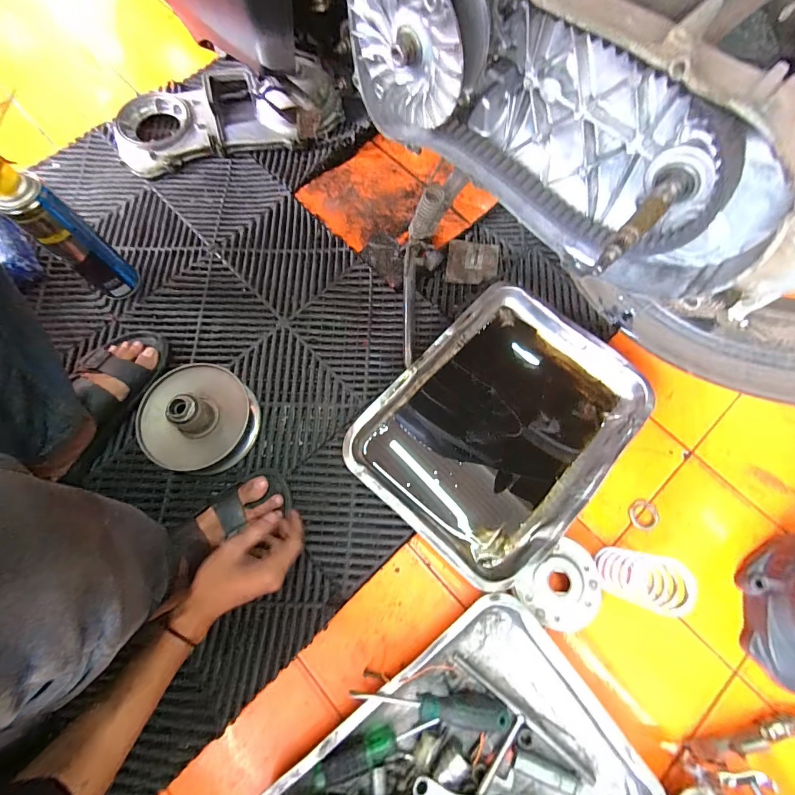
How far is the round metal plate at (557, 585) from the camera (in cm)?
48.7
